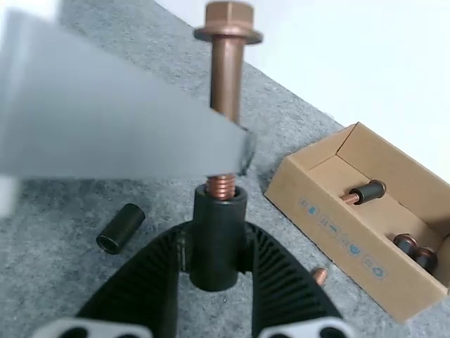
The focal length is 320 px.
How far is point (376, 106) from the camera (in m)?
0.433
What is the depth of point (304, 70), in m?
0.479
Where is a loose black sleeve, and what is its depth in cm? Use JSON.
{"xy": [121, 227], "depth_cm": 21.8}
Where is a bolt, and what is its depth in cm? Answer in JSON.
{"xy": [226, 67], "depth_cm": 9.4}
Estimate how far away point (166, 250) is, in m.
0.103
